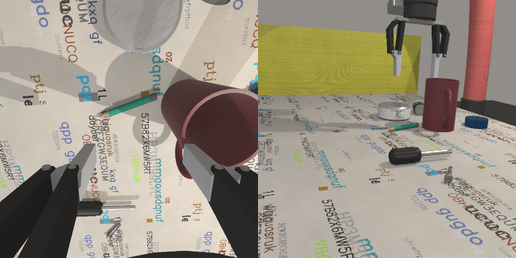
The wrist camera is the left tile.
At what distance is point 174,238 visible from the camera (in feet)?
1.114

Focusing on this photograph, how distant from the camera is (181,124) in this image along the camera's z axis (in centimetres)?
14.8

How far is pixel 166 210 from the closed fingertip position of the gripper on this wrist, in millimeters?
223

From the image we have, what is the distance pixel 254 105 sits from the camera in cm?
14.6

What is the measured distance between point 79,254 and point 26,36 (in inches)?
16.34

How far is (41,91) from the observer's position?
24.4 cm

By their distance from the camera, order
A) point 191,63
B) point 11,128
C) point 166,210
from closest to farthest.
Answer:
point 191,63
point 11,128
point 166,210

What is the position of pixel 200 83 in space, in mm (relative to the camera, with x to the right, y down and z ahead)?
(75, -48, 179)

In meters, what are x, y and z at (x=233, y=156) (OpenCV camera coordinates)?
(0.100, 0.026, 0.163)

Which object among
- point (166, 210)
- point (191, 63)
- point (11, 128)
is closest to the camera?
point (191, 63)

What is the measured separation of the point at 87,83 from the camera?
0.239 meters

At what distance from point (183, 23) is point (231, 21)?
0.194 ft

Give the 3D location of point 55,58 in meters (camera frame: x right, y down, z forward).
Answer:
(-0.099, -0.095, 0.229)

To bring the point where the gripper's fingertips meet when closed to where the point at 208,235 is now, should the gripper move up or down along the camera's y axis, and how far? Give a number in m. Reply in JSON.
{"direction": "down", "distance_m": 0.187}

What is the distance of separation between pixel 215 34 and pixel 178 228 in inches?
13.06

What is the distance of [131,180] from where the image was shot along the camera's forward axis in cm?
29.4

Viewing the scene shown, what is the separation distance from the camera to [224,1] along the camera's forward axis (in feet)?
0.620

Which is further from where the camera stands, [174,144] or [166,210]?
[166,210]

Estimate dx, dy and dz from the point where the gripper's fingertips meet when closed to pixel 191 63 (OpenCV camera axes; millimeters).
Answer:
(74, -108, 84)

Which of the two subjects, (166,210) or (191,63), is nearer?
(191,63)

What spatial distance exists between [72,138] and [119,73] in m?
0.125

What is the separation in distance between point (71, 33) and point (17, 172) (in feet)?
0.800

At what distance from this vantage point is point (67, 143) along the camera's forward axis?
0.272 metres

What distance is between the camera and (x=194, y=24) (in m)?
0.213

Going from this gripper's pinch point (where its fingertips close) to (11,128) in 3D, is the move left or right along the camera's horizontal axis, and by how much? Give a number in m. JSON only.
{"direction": "left", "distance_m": 0.193}

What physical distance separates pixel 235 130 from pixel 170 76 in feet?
0.349
